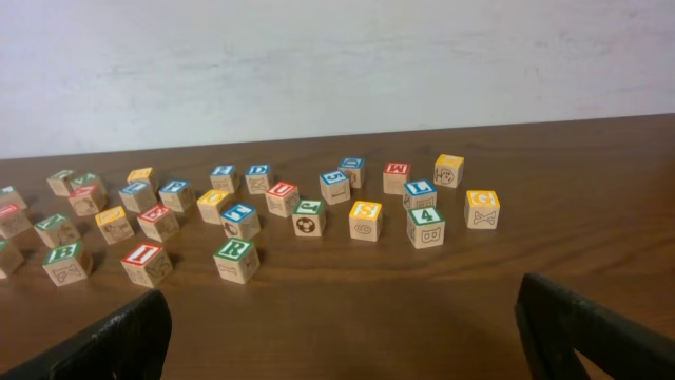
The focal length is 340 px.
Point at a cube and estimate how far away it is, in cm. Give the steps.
Pixel: (366, 210)
Endpoints: (363, 239), (367, 202)
Span in the image = sqrt((367 - 363)**2 + (239 - 202)**2) = 37 px
Physical span ~ 4.0 cm
Depth = focal length * physical span / span in the image = 340 * 4.0 / 37 = 36.8 cm
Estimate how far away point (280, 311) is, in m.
0.299
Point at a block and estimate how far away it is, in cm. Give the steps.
Pixel: (237, 262)
Endpoints: (221, 276), (253, 244)
Span in the image = sqrt((253 - 221)**2 + (276 - 244)**2) = 45 px
Physical span ~ 4.6 cm
Depth = focal length * physical span / span in the image = 340 * 4.6 / 45 = 34.8 cm
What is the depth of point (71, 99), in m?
0.611
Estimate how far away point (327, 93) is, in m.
0.583
